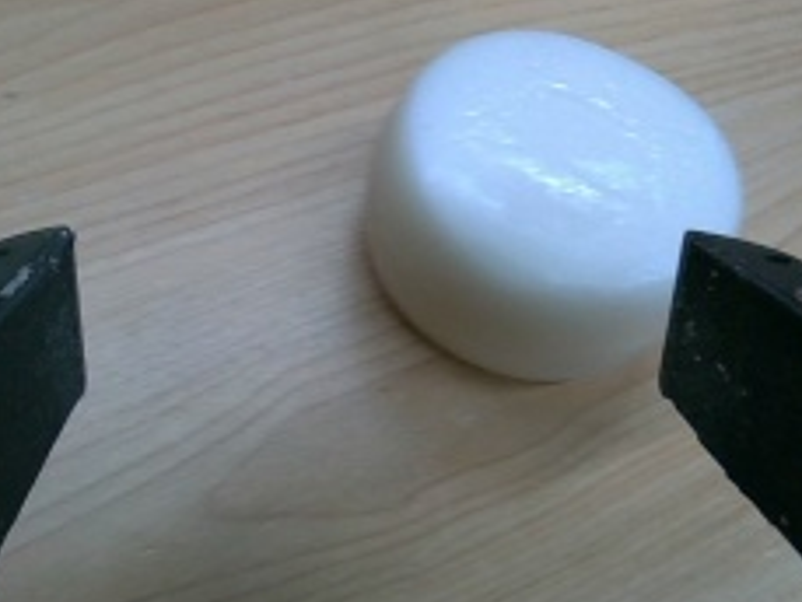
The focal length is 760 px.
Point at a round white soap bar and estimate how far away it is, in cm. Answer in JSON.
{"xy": [555, 162], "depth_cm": 13.0}
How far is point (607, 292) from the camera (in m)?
0.125
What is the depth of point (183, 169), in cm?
16.9
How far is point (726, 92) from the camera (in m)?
0.200
